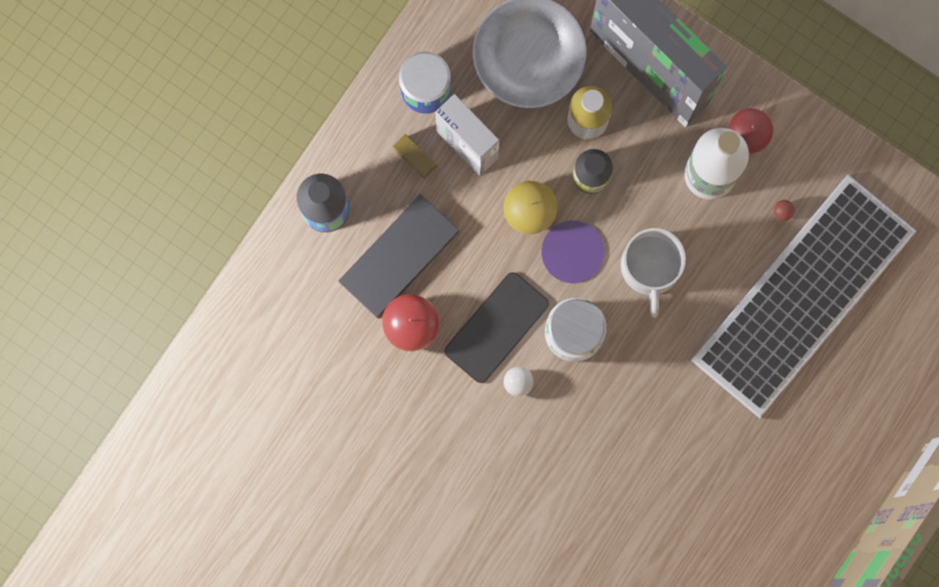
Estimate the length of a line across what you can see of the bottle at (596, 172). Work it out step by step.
Real span ≈ 5.4 cm
Edges: (575, 165), (610, 177)
Apparent span = √((610 - 575)² + (177 - 165)²) = 37 px
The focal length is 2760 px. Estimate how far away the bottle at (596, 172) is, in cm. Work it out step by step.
Depth = focal length × real span / apparent span = 2760 × 5.4 / 37 = 402.8 cm
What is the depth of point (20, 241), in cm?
468.0
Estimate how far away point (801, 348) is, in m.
4.02
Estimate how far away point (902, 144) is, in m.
4.69
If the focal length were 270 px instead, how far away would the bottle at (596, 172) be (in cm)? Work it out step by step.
Depth = focal length × real span / apparent span = 270 × 5.4 / 37 = 39.4 cm
